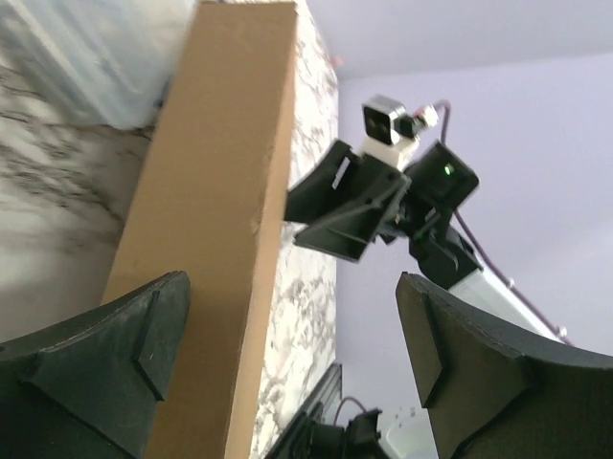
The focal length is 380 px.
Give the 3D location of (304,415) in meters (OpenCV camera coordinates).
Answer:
(-0.010, 0.309, 0.635)

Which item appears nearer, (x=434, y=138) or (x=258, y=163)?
(x=258, y=163)

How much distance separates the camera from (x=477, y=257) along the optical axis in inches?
18.82

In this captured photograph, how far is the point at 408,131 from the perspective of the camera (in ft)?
1.24

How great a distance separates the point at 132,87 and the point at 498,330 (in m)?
0.20

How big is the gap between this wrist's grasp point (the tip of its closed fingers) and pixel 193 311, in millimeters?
44

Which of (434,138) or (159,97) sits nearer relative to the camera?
(159,97)

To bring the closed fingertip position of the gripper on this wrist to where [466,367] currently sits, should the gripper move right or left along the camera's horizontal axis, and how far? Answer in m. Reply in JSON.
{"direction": "right", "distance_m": 0.044}

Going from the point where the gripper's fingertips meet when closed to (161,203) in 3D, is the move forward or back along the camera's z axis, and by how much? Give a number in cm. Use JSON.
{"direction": "forward", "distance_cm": 2.4}

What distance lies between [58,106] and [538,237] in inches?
36.74

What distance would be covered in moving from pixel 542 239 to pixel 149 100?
2.944ft

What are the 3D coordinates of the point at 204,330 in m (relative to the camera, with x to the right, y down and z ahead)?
(-0.043, 0.039, 0.153)

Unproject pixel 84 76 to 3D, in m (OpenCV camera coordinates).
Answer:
(-0.105, -0.074, 0.173)

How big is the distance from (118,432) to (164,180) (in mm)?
114

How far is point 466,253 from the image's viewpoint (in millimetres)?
457

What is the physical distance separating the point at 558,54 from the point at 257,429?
38.59 inches

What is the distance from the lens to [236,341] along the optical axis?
152mm

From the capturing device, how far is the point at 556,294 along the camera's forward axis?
0.83m

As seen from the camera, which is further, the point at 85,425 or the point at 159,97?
the point at 159,97

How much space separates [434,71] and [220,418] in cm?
98.9

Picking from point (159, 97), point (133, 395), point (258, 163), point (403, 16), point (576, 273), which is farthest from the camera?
point (576, 273)

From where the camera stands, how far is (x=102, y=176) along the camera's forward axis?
0.22m

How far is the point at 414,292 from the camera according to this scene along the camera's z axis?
132 millimetres

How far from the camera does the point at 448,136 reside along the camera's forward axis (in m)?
0.92

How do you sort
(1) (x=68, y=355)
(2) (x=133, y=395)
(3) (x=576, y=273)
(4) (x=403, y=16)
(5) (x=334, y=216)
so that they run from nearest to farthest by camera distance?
(1) (x=68, y=355)
(2) (x=133, y=395)
(5) (x=334, y=216)
(4) (x=403, y=16)
(3) (x=576, y=273)

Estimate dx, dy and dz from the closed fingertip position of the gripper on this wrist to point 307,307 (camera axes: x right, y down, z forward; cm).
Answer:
(0.3, 11.5, 53.5)

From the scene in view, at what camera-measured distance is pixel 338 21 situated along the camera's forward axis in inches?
28.95
